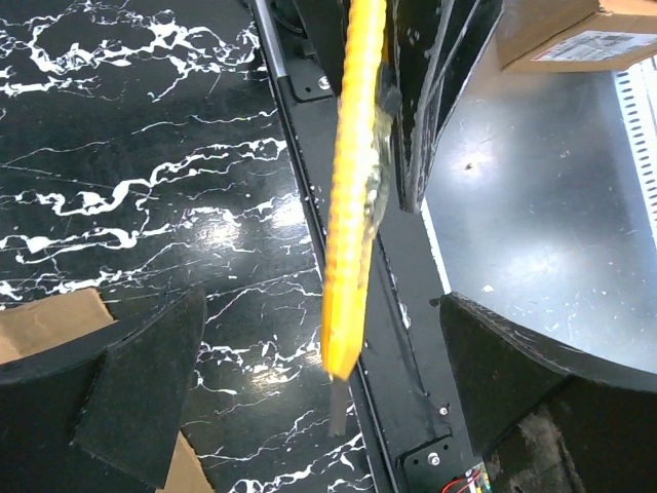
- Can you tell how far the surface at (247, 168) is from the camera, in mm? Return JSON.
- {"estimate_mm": 423}
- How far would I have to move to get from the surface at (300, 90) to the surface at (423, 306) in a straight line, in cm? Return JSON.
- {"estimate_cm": 27.8}
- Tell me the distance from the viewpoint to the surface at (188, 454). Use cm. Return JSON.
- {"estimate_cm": 38.5}
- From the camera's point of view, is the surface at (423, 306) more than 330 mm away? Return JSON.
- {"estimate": true}
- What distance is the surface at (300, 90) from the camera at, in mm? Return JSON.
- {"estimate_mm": 431}
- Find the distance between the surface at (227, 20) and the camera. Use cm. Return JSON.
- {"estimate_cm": 42.2}
